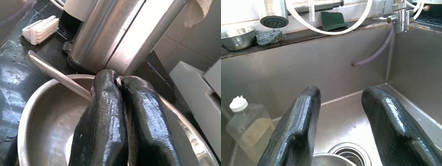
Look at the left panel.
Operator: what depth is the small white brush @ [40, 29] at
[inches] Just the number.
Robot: 11.1
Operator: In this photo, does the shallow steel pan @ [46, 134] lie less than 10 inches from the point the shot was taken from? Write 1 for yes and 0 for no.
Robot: 1
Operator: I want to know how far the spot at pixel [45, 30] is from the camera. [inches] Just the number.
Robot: 11.6
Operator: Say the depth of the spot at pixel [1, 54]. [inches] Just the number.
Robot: 9.2
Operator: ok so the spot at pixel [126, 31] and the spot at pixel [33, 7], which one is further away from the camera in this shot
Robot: spot at pixel [33, 7]
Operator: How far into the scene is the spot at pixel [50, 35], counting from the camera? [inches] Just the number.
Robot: 12.8
